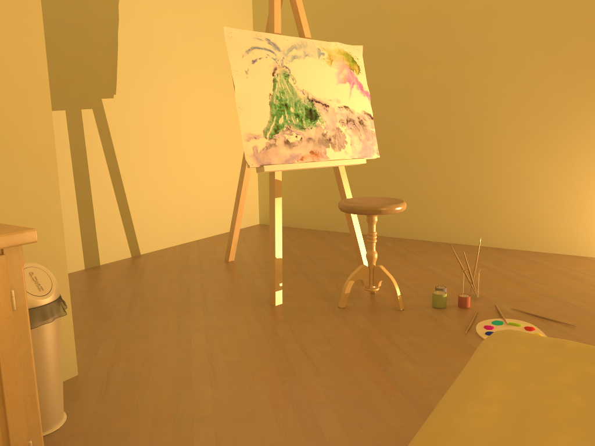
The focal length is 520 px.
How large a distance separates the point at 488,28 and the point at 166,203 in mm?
2786

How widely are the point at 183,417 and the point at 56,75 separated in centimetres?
254

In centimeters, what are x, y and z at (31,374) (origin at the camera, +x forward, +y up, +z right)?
(111, -33, -57)

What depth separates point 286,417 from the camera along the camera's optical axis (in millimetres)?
1661

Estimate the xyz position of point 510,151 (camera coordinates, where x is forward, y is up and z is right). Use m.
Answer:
(3.82, 0.53, 1.58)

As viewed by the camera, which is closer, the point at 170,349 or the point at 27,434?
the point at 27,434

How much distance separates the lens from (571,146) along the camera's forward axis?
11.8 ft

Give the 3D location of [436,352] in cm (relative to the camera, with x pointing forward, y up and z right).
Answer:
(212, -54, 57)

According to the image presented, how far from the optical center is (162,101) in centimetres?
404

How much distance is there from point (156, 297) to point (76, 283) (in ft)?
2.21

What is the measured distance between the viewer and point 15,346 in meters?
1.07

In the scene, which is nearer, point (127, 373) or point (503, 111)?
point (127, 373)

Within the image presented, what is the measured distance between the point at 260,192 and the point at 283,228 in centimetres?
48

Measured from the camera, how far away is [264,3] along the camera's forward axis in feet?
15.7

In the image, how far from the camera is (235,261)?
12.2 ft

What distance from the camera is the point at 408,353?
6.97ft

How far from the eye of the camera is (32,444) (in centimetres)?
112

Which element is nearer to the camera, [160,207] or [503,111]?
[503,111]

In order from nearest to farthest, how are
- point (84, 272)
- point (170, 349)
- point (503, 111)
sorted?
point (170, 349) → point (84, 272) → point (503, 111)

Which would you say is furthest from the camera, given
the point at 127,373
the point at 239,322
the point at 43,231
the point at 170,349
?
the point at 239,322

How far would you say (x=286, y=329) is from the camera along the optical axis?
7.89 ft

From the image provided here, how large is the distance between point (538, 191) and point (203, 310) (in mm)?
2584

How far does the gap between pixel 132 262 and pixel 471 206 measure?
2.60m
